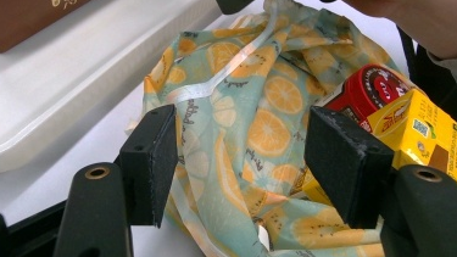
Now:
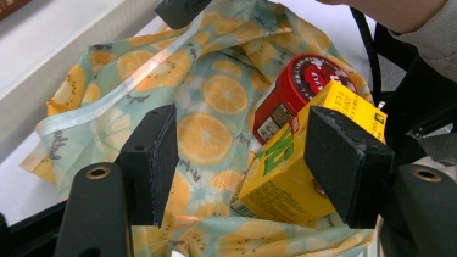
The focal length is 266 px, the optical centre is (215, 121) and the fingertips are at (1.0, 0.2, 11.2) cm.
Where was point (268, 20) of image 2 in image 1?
[329, 30]
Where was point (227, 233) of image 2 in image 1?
[308, 216]
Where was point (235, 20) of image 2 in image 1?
[302, 26]
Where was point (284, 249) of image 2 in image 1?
[361, 236]
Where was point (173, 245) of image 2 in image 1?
[254, 221]
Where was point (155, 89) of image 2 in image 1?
[251, 77]
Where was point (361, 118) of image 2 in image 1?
[442, 127]
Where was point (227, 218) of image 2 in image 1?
[309, 202]
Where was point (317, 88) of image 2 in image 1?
[386, 97]
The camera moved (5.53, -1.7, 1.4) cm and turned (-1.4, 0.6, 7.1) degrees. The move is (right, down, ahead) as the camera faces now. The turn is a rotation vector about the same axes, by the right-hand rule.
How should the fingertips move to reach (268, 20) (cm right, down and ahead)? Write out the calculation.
In image 1: (329, 30)
Lens distortion: small
Corrected for the turn = (329, 30) rotated by (1.4, -0.6, -7.1) degrees = (314, 10)
Shift in x = 314 - 268 = 46 px
Pixels from centre = 314 - 215 = 99 px
Depth = (focal length * move right - pixels from centre * move ahead) / shift = (266 * 5.53 - 99 * 1.4) / 46 = (1470.98 - 138.6) / 46 = 1332.38 / 46 = 29.0 cm
Right of the camera ~ 5.8 cm
Down from the camera ~ -11.2 cm
Offset = (right, down, depth) - fingertips = (5.8, -11.2, 29.0) - (1.0, 0.2, 11.2) = (4.8, -11.4, 17.8) cm
Between the fingers? no
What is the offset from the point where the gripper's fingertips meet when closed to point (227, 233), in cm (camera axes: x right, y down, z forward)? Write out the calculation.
In image 1: (308, 216)
Lens distortion: small
Corrected for the turn = (308, 216) rotated by (1.4, -0.6, -7.1) degrees = (315, 197)
Shift in x = 315 - 227 = 88 px
Pixels from centre = 315 - 215 = 100 px
Depth = (focal length * move right - pixels from centre * move ahead) / shift = (266 * 5.53 - 100 * 1.4) / 88 = (1470.98 - 140) / 88 = 1330.98 / 88 = 15.1 cm
Right of the camera = (x - centre x) * depth / focal length = (227 - 215) * 15.1 / 266 = 0.7 cm
Down from the camera = (y - centre y) * depth / focal length = (233 - 121) * 15.1 / 266 = 6.4 cm
Offset = (right, down, depth) - fingertips = (0.7, 6.4, 15.1) - (1.0, 0.2, 11.2) = (-0.3, 6.2, 3.9) cm
Between the fingers? no
